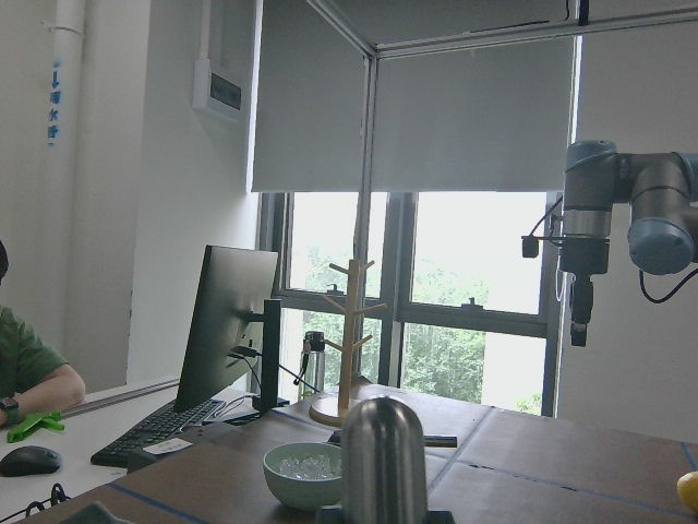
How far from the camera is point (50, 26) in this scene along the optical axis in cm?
236.6

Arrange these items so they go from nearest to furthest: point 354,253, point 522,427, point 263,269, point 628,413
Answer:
point 522,427 < point 263,269 < point 354,253 < point 628,413

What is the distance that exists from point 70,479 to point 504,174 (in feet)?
7.335

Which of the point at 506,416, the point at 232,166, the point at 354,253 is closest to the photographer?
the point at 506,416

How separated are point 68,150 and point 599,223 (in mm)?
2389

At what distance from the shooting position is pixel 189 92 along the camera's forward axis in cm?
260.2

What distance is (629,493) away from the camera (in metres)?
0.804

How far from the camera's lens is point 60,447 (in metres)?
1.094

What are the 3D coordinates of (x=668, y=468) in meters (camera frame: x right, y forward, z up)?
(0.580, 0.919, -0.371)

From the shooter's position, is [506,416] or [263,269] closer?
[506,416]

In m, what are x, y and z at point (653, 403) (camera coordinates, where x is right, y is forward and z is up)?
(1.263, 2.099, -0.574)

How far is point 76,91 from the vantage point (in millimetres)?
2408

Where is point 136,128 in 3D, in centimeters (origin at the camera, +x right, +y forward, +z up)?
(-97.0, 231.3, 62.3)

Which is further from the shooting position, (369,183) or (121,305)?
(121,305)

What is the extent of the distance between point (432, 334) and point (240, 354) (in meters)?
1.883

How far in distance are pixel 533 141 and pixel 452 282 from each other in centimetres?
87.0

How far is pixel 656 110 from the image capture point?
214.9 centimetres

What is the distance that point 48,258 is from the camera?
7.727ft

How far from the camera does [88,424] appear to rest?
4.064 feet

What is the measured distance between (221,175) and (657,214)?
8.264ft

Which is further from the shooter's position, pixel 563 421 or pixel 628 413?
pixel 628 413

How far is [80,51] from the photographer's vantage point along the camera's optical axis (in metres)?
2.404

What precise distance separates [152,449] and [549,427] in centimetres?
83.1
